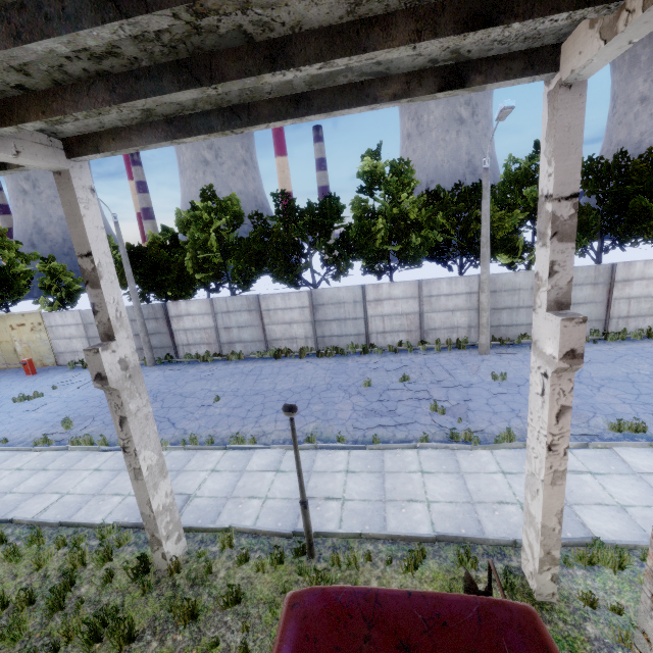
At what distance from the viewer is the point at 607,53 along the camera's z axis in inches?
126

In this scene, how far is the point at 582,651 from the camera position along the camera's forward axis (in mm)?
4738

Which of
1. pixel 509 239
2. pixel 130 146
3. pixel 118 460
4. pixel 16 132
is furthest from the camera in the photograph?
pixel 509 239

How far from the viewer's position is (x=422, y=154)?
3000 inches

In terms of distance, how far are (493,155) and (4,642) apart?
3726 inches

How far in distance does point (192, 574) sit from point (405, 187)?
19.2m

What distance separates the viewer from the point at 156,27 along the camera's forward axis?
2561 millimetres

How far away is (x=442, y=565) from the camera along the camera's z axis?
617 centimetres

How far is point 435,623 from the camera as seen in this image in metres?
2.03

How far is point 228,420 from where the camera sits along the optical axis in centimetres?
1246

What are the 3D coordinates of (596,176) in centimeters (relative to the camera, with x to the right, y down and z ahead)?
(1564, -872, 1892)

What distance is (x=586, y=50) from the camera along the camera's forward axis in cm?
331

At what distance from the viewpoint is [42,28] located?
2561 mm

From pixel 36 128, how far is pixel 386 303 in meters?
15.7

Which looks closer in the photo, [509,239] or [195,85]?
[195,85]

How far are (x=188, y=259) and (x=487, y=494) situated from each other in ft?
67.6

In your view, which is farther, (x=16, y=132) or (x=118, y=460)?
(x=118, y=460)

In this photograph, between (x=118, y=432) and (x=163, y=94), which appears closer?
(x=163, y=94)

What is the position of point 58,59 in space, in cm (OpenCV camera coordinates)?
(-264, -263, 322)

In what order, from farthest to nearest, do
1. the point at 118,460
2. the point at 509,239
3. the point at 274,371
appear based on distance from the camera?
the point at 509,239, the point at 274,371, the point at 118,460

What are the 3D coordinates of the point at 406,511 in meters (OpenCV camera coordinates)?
(1.83, 4.24, 7.47)

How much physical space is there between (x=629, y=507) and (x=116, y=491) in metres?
12.6

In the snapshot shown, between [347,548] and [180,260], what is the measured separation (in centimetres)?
2108
